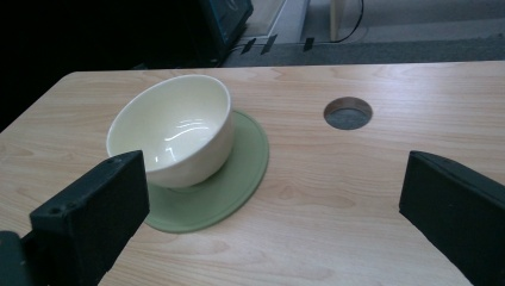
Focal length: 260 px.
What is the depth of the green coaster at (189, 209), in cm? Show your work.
Physical span ≈ 14.1 cm
Edges: (157, 228), (265, 134)
Span in the image = √((265 - 157)² + (228 - 134)²) = 143 px
Distance from the camera = focal length × physical span / span in the image = 260 × 14.1 / 143 = 25.6 cm
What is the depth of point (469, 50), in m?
1.164
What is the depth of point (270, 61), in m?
1.478
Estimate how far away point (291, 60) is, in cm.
144.0
